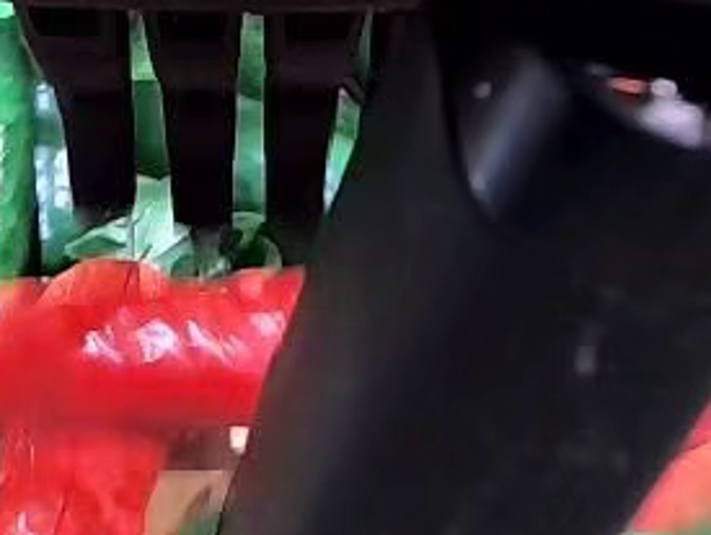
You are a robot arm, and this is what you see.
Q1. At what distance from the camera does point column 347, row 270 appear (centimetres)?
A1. 5.9 cm

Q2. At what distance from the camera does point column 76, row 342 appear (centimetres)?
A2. 12.3 cm

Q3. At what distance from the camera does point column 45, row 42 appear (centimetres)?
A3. 10.3 cm

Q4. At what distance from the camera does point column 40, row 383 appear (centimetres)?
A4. 12.1 cm

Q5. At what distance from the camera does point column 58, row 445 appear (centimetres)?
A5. 12.5 cm

